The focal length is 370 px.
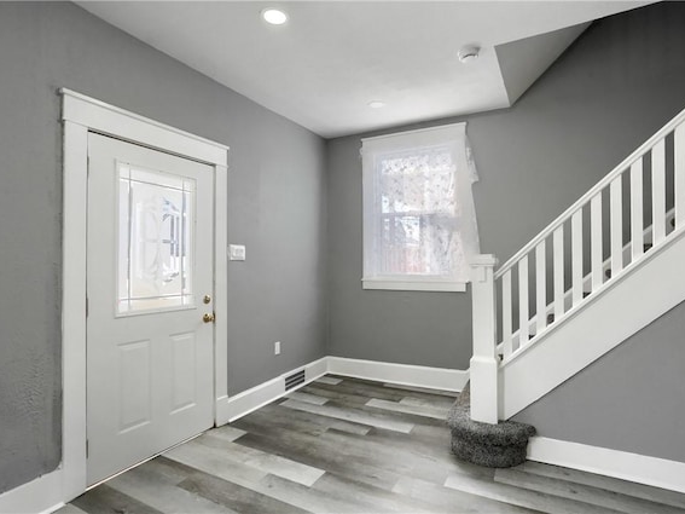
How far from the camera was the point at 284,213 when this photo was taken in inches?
143

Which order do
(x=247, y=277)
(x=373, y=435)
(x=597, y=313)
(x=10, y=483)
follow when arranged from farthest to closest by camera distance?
(x=247, y=277), (x=373, y=435), (x=597, y=313), (x=10, y=483)

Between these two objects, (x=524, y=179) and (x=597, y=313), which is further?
(x=524, y=179)

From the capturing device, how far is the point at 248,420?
298cm

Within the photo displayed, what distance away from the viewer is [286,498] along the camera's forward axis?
1.96m

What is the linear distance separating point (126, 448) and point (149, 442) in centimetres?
15

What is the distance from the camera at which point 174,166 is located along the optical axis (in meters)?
2.57

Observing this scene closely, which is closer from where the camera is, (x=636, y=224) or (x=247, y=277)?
(x=636, y=224)

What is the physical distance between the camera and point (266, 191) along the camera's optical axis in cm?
340

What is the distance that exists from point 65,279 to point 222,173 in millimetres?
1328

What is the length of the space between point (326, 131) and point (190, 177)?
1.82 metres

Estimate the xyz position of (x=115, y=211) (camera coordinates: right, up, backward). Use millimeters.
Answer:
(-1351, 274, -2230)

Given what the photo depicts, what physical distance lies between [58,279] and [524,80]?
12.1ft

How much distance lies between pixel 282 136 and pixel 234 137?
0.63m

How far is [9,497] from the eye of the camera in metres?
1.77

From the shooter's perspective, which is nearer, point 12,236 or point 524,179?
point 12,236

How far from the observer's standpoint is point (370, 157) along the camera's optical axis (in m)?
4.02

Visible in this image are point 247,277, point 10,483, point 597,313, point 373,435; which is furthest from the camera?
point 247,277

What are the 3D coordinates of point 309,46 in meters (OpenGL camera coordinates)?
(-0.21, 1.39, -2.43)

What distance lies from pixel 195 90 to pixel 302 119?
1176 millimetres

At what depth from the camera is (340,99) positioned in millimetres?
3226

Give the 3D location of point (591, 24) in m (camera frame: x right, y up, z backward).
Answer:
(2.15, 2.00, -3.11)

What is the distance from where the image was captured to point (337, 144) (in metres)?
4.26
